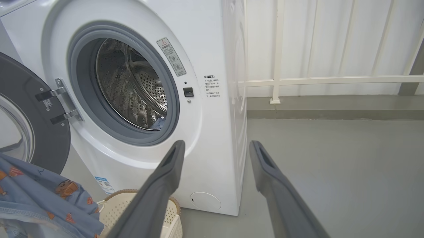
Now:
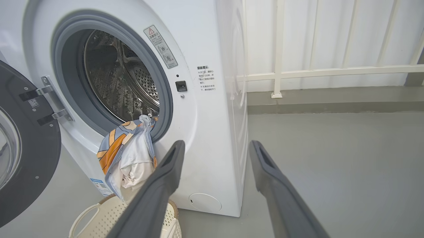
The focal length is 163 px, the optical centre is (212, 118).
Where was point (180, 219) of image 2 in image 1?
[182, 217]
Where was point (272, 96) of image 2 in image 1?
[271, 101]
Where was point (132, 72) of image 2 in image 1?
[138, 76]
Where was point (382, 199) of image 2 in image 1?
[373, 202]
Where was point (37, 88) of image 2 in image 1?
[52, 90]
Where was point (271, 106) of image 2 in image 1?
[269, 112]
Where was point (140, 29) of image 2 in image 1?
[153, 40]
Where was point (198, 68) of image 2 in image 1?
[205, 77]
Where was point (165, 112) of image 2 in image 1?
[172, 116]
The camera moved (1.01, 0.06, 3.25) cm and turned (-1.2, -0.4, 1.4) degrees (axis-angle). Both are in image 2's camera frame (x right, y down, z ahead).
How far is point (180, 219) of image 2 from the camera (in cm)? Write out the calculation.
In image 1: (182, 217)
Lens distortion: small
With the camera's turn undone = (182, 217) rotated by (1.2, 0.4, -1.4) degrees = (186, 213)
Disparity in x = 186 - 180 = 6 px, too small to triangulate
Depth ≈ 53.0 cm
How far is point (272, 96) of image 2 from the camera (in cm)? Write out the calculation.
In image 1: (271, 101)
Lens distortion: small
With the camera's turn undone = (271, 101) rotated by (1.2, 0.4, -1.4) degrees = (272, 96)
Disparity in x = 272 - 272 = 0 px, too small to triangulate
Depth ≈ 105.7 cm
